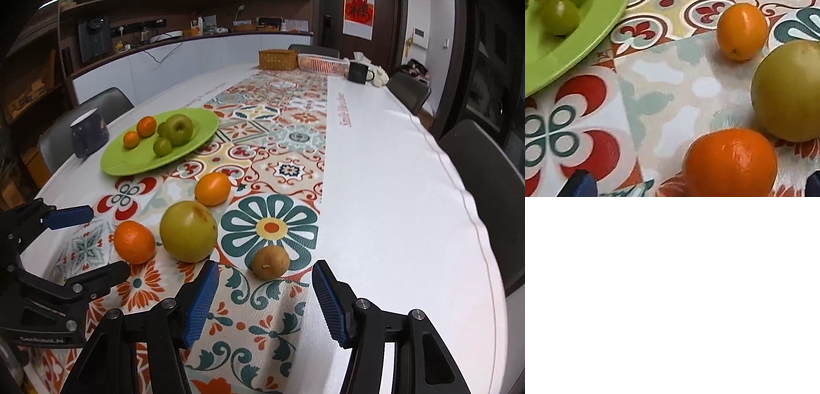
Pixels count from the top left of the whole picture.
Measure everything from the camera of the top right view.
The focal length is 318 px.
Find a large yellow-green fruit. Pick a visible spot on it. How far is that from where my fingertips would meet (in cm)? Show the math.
Where the fingertips would meet: pixel (699, 172), depth ≈ 13.1 cm
Large yellow-green fruit: pixel (799, 91), depth ≈ 13.5 cm
Ahead = object depth - fingertip depth = 13.5 - 13.1 = 0.4 cm
Right of the fingertips ≈ 4.4 cm
Down from the fingertips ≈ -3.4 cm
Total distance = sqrt(ahead^2 + right^2 + down^2) = sqrt(0.4^2 + 4.4^2 + (-3.4)^2) = 5.6 cm
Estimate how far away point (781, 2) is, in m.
0.239
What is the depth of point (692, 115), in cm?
17.6
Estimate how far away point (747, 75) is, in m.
0.192
